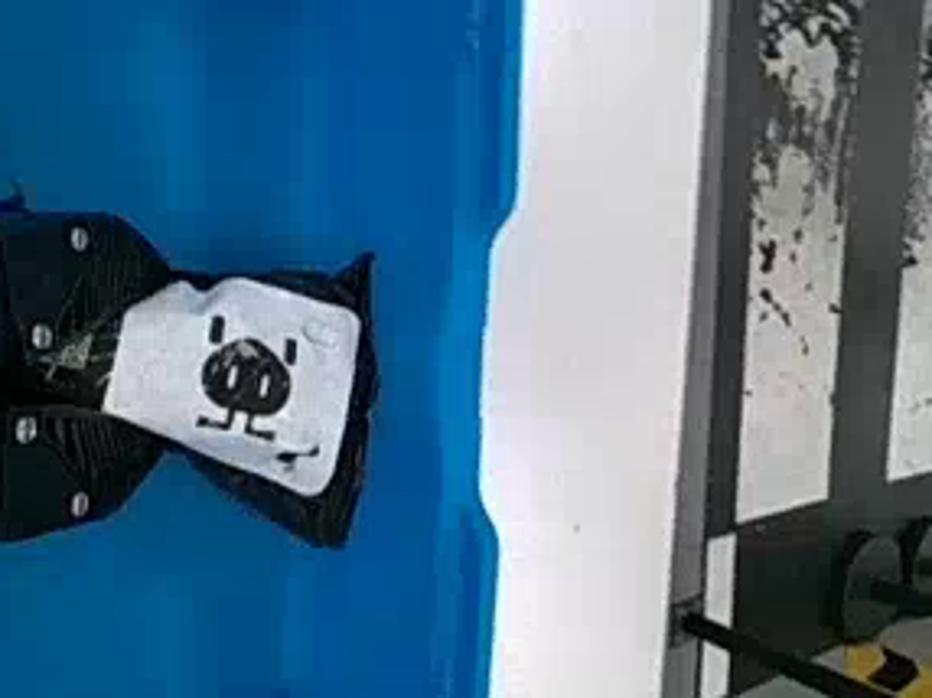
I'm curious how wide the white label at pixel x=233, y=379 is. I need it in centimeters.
About 6.0 centimeters.

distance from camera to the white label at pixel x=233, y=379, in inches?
About 7.0 inches.

